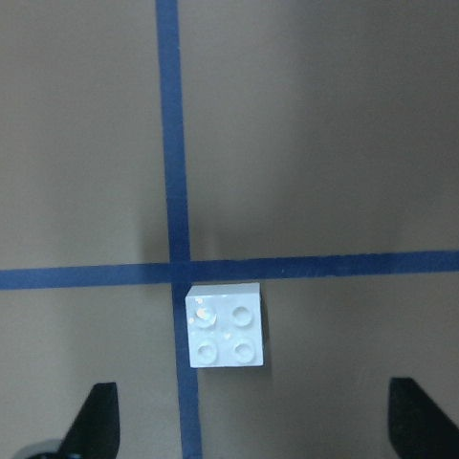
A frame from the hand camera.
What move do the gripper fingers need, in their own frame, to reach the white block at pixel (223, 313)? Left: 0.009 m, up: 0.020 m, forward: 0.027 m
